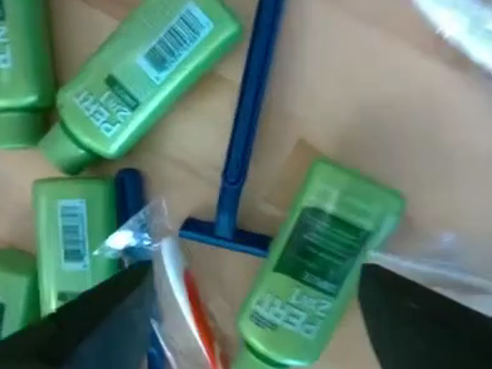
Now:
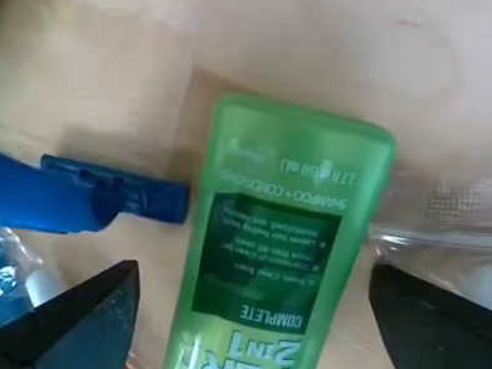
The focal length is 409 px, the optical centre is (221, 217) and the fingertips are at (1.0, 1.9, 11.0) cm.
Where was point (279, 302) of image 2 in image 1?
[326, 273]
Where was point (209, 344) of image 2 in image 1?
[278, 293]
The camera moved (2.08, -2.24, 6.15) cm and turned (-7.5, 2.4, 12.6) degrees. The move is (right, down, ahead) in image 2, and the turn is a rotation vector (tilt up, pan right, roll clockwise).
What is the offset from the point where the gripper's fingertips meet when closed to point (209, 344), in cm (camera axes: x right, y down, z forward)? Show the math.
In image 1: (278, 293)
Lens distortion: small
Corrected for the turn = (278, 293) rotated by (7.5, -2.4, -12.6) degrees = (269, 227)
Disparity in y = 227 - 344 = -117 px
Pixels from centre = 227 - 217 = 10 px
Depth = (focal length * move down - pixels from centre * move ahead) / disparity = (409 * (-2.24) - 10 * 6.15) / (-117) = (-916.16 - 61.5) / (-117) = -977.66 / (-117) = 8.4 cm
Right of the camera = (x - centre x) * depth / focal length = (209 - 221) * 8.4 / 409 = -0.2 cm
Down from the camera = (y - centre y) * depth / focal length = (344 - 217) * 8.4 / 409 = 2.6 cm
From the fingertips = (right, down, depth) - fingertips = (-0.2, 2.6, 8.4) - (1.0, 1.9, 11.0) = (-1.2, 0.7, -2.6) cm
Between the fingers? maybe
